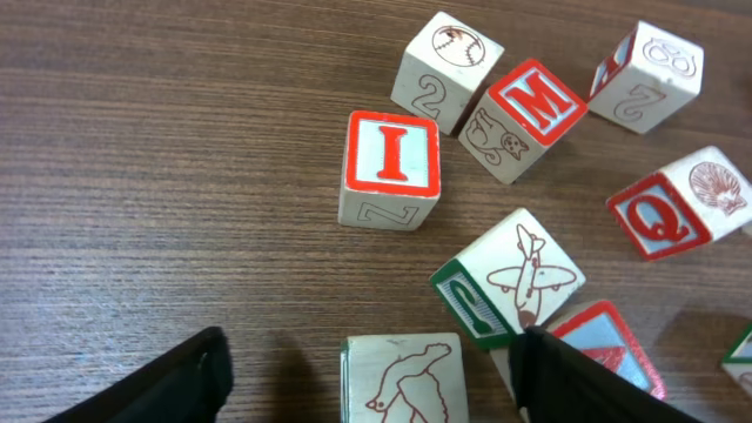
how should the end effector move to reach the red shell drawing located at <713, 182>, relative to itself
Right: 4.9in / up: 0.8in / forward: 2.3in.
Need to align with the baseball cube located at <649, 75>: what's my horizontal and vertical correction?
Right: 4.5in / up: 2.1in.
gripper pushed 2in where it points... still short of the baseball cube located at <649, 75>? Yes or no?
Yes.
